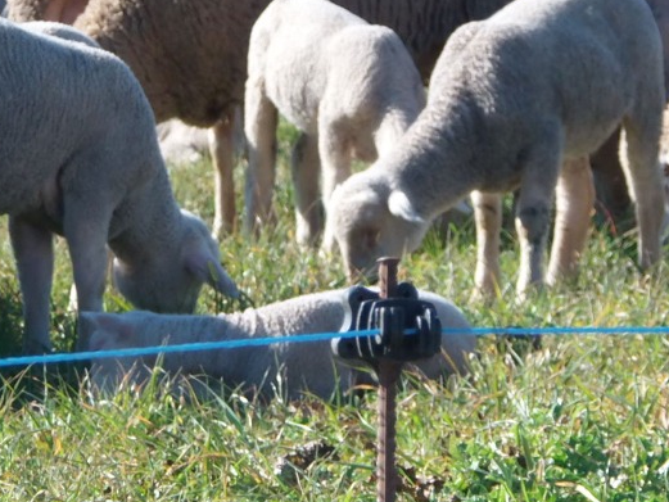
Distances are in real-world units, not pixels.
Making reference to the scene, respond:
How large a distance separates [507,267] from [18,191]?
11.6ft

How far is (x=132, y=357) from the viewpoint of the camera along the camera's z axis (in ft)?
35.3

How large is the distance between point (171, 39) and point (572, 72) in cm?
416

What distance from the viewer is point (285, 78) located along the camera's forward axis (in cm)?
1538

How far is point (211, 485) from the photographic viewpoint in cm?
926

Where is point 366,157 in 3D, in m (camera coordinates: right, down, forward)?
(0.12, -0.35, 15.26)

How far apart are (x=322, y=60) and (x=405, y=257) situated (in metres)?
1.61

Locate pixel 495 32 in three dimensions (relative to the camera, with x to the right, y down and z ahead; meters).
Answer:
(0.54, -0.73, 13.63)

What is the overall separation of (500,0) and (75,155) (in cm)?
658

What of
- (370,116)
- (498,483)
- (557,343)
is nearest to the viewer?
(498,483)

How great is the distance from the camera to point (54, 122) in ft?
38.1

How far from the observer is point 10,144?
11446mm

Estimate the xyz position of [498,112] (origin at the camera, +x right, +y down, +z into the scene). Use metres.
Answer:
(0.53, -0.45, 13.23)

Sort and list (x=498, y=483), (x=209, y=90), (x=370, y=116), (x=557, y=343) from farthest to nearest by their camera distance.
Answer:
(x=209, y=90), (x=370, y=116), (x=557, y=343), (x=498, y=483)

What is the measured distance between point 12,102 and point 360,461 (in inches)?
96.8

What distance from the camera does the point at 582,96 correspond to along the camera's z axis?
13.8m

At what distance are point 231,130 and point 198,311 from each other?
5.82m

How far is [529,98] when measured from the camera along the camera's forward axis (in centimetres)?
1334

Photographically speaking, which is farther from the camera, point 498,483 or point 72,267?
point 72,267

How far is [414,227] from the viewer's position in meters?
13.0

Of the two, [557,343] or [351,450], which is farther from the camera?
[557,343]

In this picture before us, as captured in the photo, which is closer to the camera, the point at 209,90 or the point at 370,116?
the point at 370,116

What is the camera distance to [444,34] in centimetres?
1827
